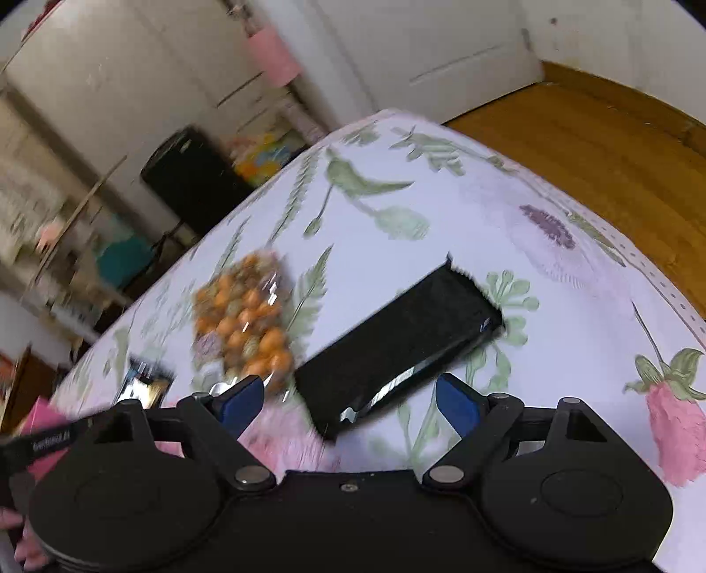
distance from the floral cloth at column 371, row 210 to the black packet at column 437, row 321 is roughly 14 cm
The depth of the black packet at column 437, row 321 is 17 cm.
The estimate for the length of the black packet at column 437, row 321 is 11 cm.
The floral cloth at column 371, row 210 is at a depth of 27 cm.
